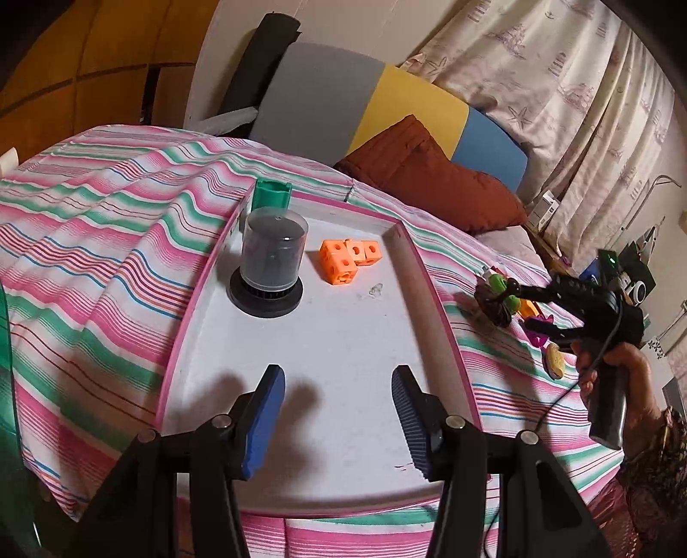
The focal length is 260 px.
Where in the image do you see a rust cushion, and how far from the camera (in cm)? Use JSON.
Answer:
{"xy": [430, 180], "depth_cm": 53.7}

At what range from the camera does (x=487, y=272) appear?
36.4cm

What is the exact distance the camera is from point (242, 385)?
0.482ft

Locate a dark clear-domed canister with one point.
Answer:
(272, 264)

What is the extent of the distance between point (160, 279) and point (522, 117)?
1354 mm

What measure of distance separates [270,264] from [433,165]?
0.537m

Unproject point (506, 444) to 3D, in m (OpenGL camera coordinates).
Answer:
(0.057, -0.049, -0.066)

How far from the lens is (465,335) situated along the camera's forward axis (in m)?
0.262

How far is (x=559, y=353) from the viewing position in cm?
30.1

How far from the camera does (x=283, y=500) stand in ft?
0.354

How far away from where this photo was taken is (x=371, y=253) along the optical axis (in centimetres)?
25.6

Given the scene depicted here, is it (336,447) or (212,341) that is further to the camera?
(212,341)

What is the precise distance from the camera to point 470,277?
0.368 meters

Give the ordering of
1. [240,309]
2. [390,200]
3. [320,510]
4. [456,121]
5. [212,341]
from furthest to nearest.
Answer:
[456,121], [390,200], [240,309], [212,341], [320,510]

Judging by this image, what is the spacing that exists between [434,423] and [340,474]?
84 millimetres

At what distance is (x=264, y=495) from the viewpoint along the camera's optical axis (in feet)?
0.350

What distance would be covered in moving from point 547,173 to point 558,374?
1.195 meters

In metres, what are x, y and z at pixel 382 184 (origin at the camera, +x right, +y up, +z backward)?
(0.100, 0.257, -0.545)

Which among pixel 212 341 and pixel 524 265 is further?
pixel 524 265
